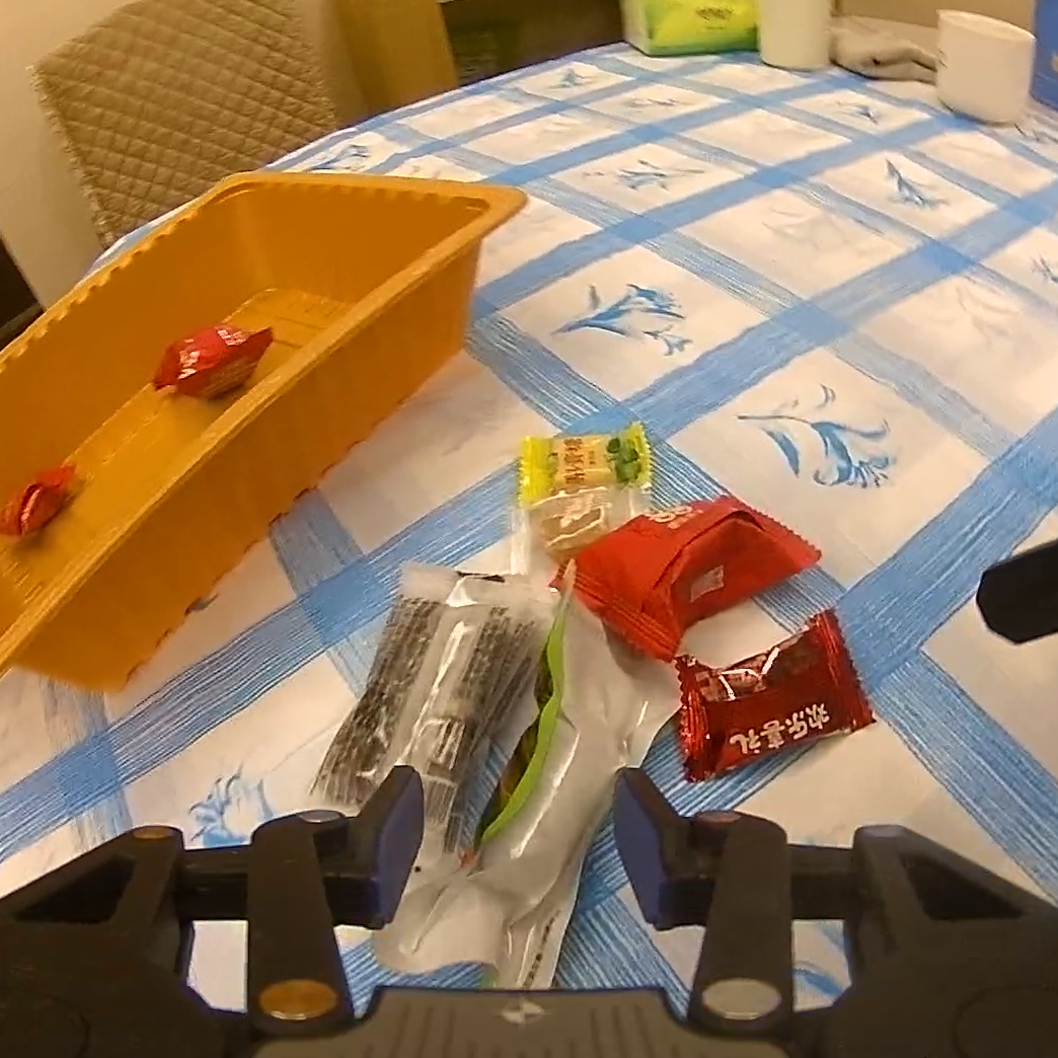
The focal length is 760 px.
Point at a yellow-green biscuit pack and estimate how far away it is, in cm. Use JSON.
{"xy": [579, 469], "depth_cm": 24.9}
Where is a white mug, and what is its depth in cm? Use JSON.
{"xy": [982, 62], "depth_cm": 38.6}
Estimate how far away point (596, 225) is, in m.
0.373
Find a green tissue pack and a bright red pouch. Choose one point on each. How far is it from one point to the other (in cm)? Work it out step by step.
Green tissue pack: at (686, 8), depth ≈ 53.9 cm
Bright red pouch: at (686, 573), depth ≈ 20.5 cm
Gap across the image ≈ 56.0 cm
Depth gap = 53.9 - 20.5 = 33.4 cm
Distance = sqrt(gap across the image^2 + depth gap^2) = sqrt(56.0^2 + 33.4^2) = 65.2 cm
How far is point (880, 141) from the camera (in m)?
0.411
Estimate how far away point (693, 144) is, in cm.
43.1
